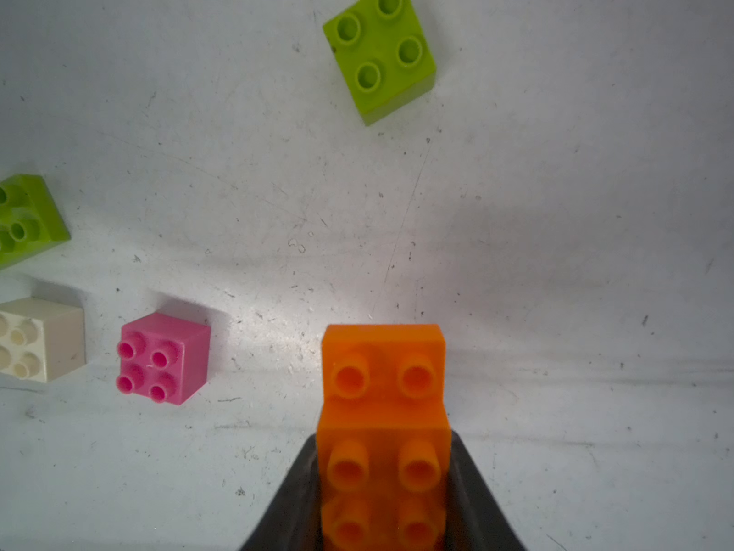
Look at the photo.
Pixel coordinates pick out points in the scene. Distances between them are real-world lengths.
Please give distance of the point at <486, 149> from the point at <604, 524>. Reply in plain English.
Roughly 185 mm in a straight line.

whats closer to the camera the point at <354, 78> or the point at <141, 469>
Reply in plain English.
The point at <354, 78> is closer to the camera.

Which lies at a shorter distance from the camera: the point at <153, 174> or the point at <330, 366>? Reply in plain English.
That would be the point at <330, 366>.

How far back from the lens is the point at <486, 149>? Reply in plain English.
130 mm.

Can you tell me whether the point at <604, 524> or the point at <423, 394> is closer to the camera? Reply in plain English.
Looks like the point at <423, 394>.

From the point at <141, 469>, how far is the point at <153, 174>? Reply in plain English.
Best guess: 153 mm.

